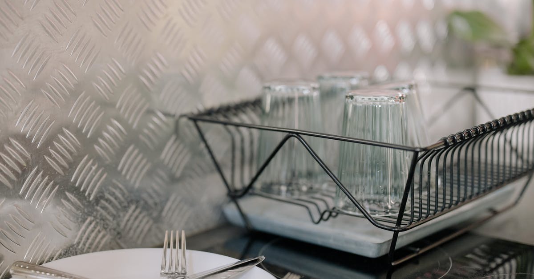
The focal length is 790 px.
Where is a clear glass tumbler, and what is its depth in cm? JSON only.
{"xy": [374, 161], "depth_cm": 86.3}
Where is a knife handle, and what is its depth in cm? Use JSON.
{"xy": [38, 272], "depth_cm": 74.0}
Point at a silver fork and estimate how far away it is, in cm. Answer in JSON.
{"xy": [174, 256], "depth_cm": 82.9}
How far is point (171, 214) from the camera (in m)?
0.967
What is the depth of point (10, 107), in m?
0.794
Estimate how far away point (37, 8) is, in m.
0.802
